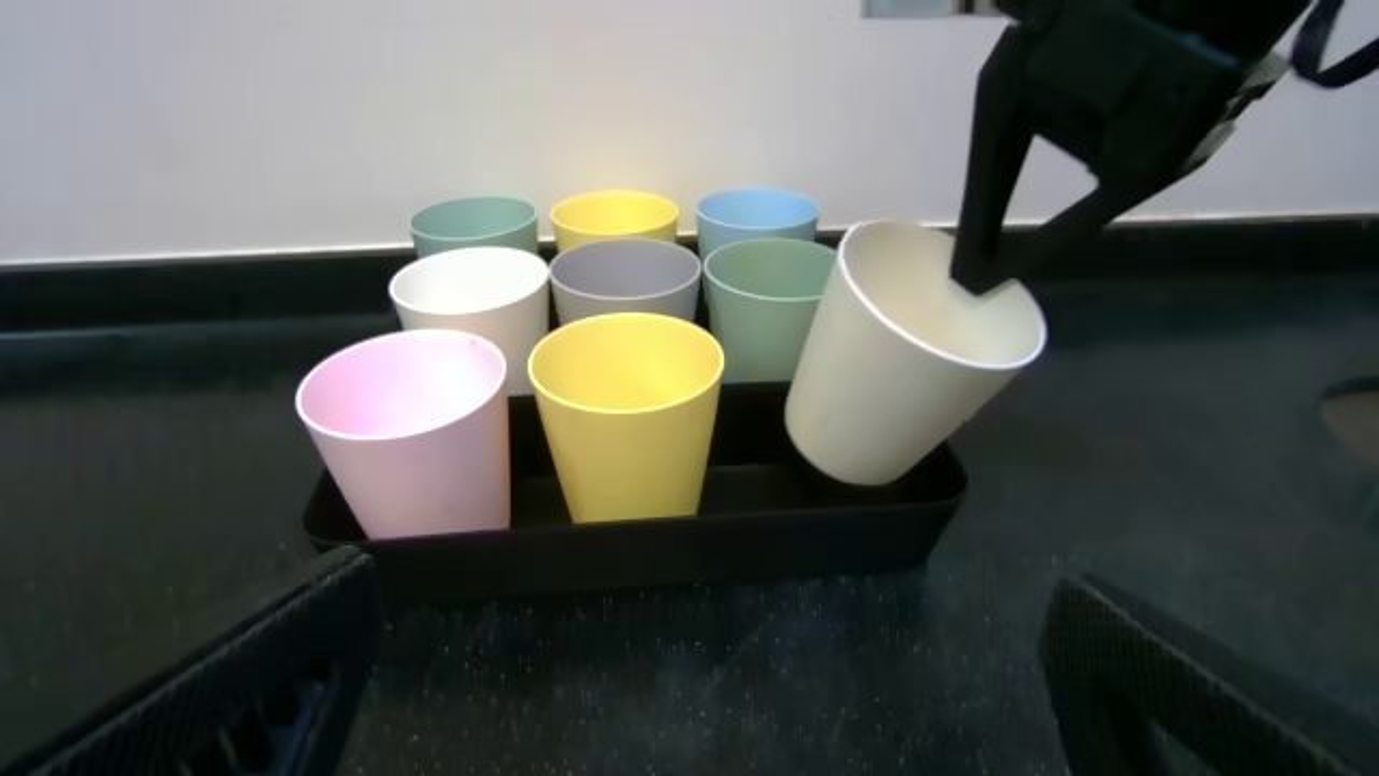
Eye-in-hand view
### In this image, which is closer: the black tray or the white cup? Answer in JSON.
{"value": "white cup"}

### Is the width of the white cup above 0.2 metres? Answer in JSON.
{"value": false}

